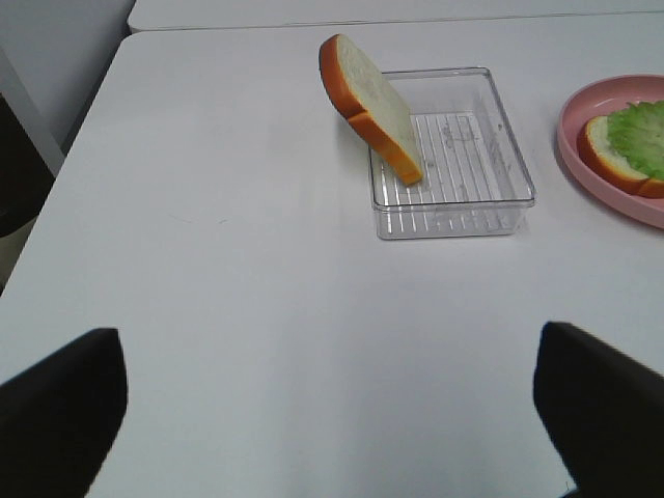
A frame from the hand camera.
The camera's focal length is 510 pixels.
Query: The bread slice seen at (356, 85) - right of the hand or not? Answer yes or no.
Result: Yes.
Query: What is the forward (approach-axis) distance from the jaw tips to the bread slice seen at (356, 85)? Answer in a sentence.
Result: In the pointing direction, the distance still to close between the jaws and the bread slice seen at (356, 85) is 34.9 centimetres.
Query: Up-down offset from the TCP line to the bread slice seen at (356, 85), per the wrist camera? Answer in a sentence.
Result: Relative to where the jaws point in the wrist view, the bread slice seen at (356, 85) is 3.0 centimetres up.
